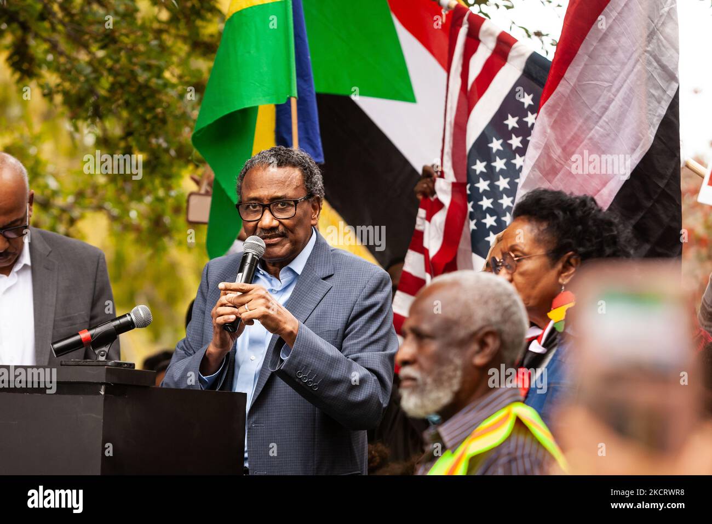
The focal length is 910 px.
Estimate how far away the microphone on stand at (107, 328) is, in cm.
326.2
